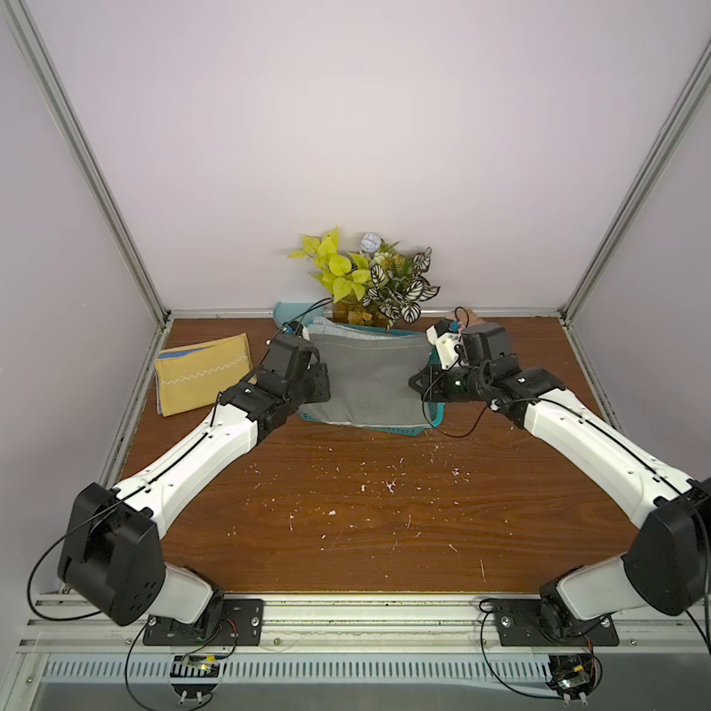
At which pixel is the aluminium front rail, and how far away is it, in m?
(461, 621), 0.764 m
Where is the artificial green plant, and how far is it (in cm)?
(378, 284), 94.2 cm
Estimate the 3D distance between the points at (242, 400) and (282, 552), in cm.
39.6
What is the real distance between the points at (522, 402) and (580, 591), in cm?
29.3
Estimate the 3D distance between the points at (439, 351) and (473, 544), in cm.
39.4
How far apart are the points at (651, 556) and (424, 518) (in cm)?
47.7
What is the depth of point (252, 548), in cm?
83.4
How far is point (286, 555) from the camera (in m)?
0.829
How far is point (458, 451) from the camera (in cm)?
95.4
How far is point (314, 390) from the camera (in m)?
0.757
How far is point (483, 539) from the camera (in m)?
0.844
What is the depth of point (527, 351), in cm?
116.4
